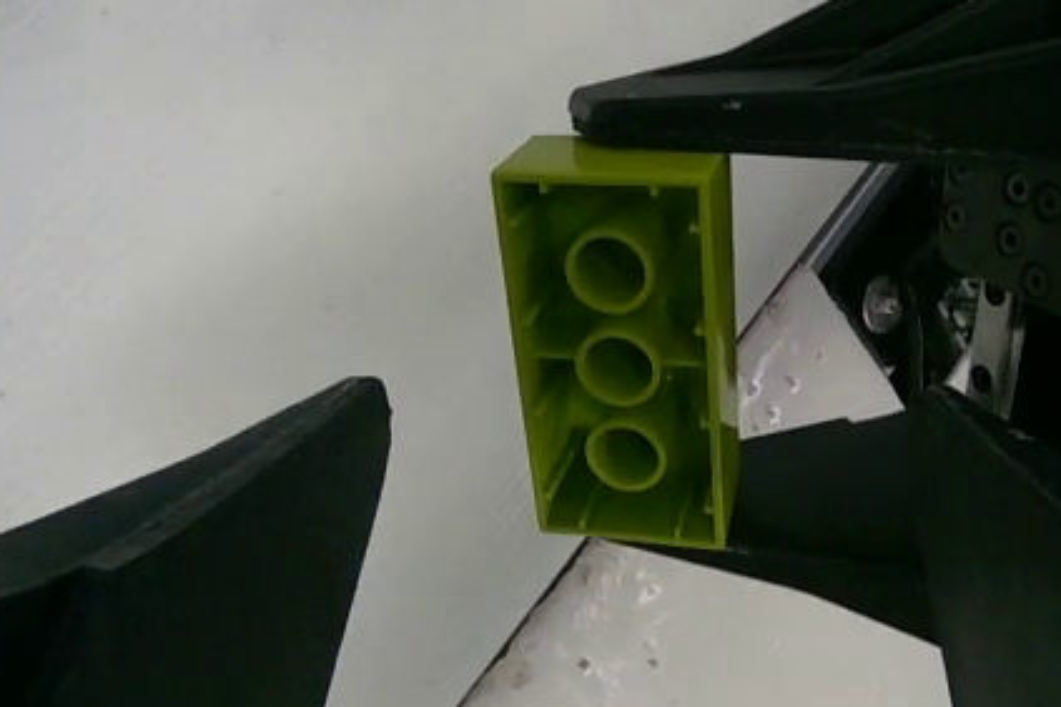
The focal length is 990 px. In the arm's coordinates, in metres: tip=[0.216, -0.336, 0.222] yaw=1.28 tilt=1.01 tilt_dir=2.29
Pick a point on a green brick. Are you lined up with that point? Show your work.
Green brick: pixel (613, 236)
Where the gripper would land if lowered straight down: (640, 402)
Gap right in the image ≈ -0.009 m
Gap up in the image ≈ 0.026 m
Image right, in the arm's axes = (cos(yaw), sin(yaw)) = (cos(1.28), sin(1.28)) = (0.287, 0.958)
Image up, in the arm's axes = (-sin(yaw), cos(yaw)) = (-0.958, 0.287)
Move = gap right · image right + gap up · image up = -0.009 · (0.287, 0.958) + 0.026 · (-0.958, 0.287) = (-0.027, -0.001) m
Target = tip + move = (0.216, -0.336) + (-0.027, -0.001) = (0.189, -0.337) m
Length of the move = √((-0.027)² + (-0.001)²) = 0.027 m
Lined up (within 0.02 m)? 0.027 ≥ 0.02, so no
